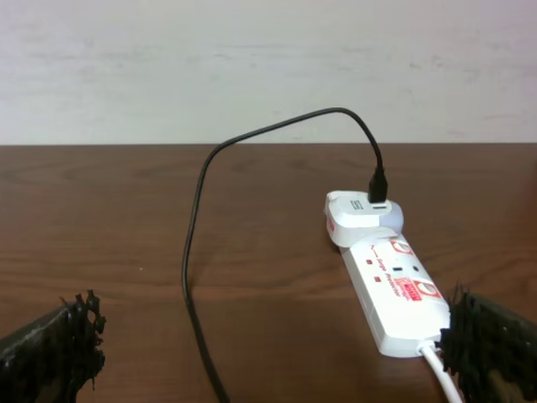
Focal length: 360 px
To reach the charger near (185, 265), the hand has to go left.
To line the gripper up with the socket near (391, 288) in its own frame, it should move 0.105 m to the right and 0.120 m down.
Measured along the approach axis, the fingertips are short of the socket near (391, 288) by 0.172 m.
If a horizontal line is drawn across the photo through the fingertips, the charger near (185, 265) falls above it.
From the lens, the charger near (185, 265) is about 0.351 m away.
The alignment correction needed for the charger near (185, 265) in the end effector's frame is 0.077 m to the left and 0.133 m down.
